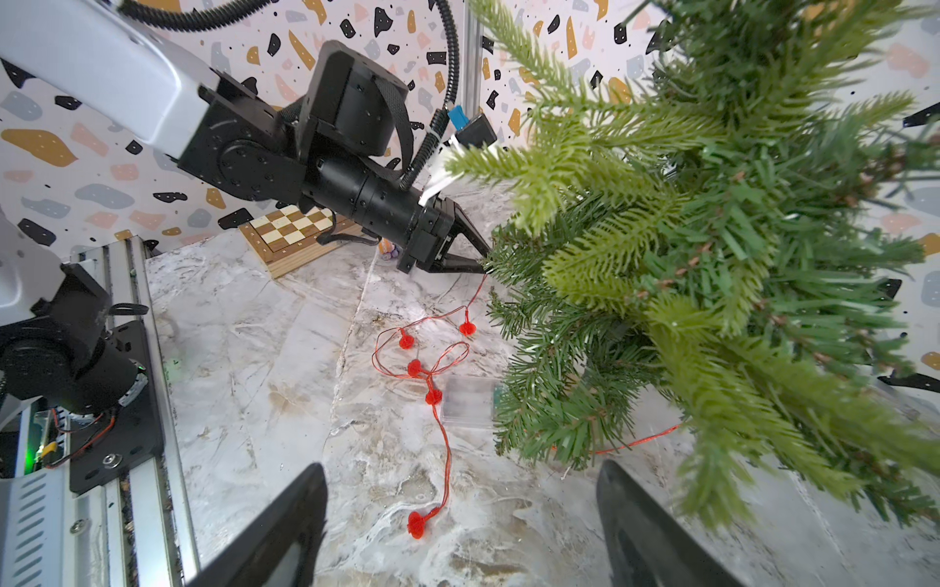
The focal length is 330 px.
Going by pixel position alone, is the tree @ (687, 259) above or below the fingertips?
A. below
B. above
B
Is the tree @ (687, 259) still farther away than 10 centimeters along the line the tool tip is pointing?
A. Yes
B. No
B
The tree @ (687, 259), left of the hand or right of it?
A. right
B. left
A
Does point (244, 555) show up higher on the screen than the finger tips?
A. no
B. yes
A
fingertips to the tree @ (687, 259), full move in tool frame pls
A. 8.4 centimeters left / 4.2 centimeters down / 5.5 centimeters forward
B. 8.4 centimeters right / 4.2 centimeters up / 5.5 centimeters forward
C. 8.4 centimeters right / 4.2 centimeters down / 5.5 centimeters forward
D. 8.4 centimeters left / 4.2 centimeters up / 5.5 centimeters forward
B
